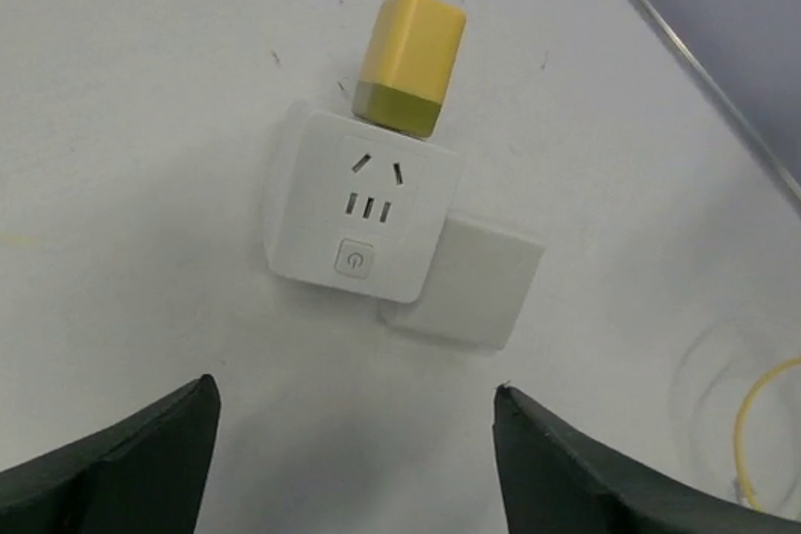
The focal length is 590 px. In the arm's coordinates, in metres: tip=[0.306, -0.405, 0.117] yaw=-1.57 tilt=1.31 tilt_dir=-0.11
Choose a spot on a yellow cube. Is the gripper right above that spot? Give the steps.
Yellow cube: at (418, 29)
Going straight down, the gripper lands at: (269, 461)
Offset right in the image ≈ 0.017 m
Offset up in the image ≈ 0.132 m
Image right, in the arm's axes = (cos(yaw), sin(yaw)) = (cos(-1.57), sin(-1.57)) = (0.001, -1.000)
Image up, in the arm's axes = (-sin(yaw), cos(yaw)) = (1.000, 0.001)
Move = offset right * image right + offset up * image up = 0.017 * (0.001, -1.000) + 0.132 * (1.000, 0.001) = (0.132, -0.017) m
Target = tip + move = (0.306, -0.405) + (0.132, -0.017) = (0.438, -0.422) m
Distance to move = sqrt(0.132^2 + (-0.017)^2) = 0.133 m
Lined up (within 0.02 m)? 0.133 >= 0.02, so no
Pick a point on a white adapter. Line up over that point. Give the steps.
White adapter: at (358, 193)
Going straight down, the gripper lands at: (269, 461)
Offset right in the image ≈ 0.008 m
Offset up in the image ≈ 0.081 m
Image right, in the arm's axes = (cos(yaw), sin(yaw)) = (cos(-1.57), sin(-1.57)) = (0.001, -1.000)
Image up, in the arm's axes = (-sin(yaw), cos(yaw)) = (1.000, 0.001)
Move = offset right * image right + offset up * image up = 0.008 * (0.001, -1.000) + 0.081 * (1.000, 0.001) = (0.081, -0.008) m
Target = tip + move = (0.306, -0.405) + (0.081, -0.008) = (0.387, -0.413) m
Distance to move = sqrt(0.081^2 + (-0.008)^2) = 0.081 m
Lined up before the move (within 0.02 m)? 0.081 >= 0.02, so no
